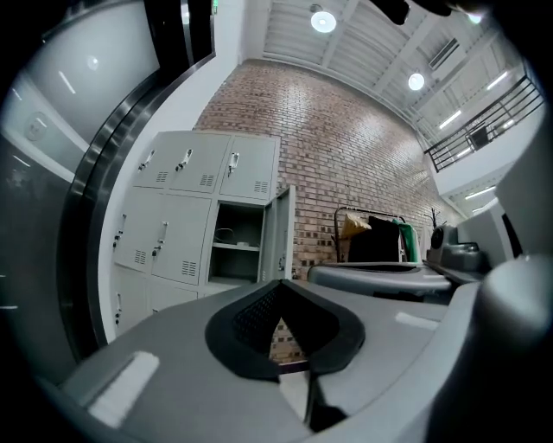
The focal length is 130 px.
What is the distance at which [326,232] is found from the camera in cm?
115.0

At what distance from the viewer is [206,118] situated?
1196mm

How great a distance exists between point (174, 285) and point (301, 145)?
161.6 centimetres

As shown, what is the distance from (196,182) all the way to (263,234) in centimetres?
44.7

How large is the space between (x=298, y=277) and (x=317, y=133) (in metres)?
1.672

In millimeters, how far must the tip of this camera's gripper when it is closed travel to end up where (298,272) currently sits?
997

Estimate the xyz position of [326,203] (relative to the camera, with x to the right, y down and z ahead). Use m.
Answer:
(0.475, -0.161, 1.220)

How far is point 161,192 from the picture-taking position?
21.89 inches

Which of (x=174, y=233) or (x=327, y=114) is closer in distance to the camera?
(x=174, y=233)

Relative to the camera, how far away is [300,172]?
48.99 inches

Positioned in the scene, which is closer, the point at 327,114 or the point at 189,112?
the point at 189,112

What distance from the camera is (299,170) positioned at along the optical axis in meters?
1.250

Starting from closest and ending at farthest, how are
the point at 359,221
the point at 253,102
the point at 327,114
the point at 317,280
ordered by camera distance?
1. the point at 317,280
2. the point at 359,221
3. the point at 253,102
4. the point at 327,114

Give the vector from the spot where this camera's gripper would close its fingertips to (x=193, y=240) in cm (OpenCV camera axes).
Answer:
(-40.3, 4.0, 43.7)

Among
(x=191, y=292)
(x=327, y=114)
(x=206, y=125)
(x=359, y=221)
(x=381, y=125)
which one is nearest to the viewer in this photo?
(x=191, y=292)

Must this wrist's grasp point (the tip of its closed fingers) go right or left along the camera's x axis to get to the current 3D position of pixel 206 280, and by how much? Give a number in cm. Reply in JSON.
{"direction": "left", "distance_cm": 33.1}

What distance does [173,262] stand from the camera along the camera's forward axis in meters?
0.501

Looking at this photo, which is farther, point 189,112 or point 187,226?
point 189,112

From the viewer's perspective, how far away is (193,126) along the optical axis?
3.619 ft

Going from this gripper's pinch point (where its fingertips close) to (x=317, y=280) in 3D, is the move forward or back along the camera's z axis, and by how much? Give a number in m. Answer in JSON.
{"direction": "back", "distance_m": 0.027}

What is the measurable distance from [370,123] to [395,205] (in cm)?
181.0

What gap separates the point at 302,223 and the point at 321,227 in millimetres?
189

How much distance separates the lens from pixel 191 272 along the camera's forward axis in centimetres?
51.0

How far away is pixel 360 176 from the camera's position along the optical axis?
1.432 meters

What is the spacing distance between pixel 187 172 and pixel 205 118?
1.170 metres

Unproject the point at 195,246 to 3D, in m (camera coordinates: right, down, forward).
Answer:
(-0.379, 0.121, 0.543)

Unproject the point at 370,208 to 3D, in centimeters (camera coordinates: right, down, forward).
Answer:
(109.1, -14.3, 134.3)
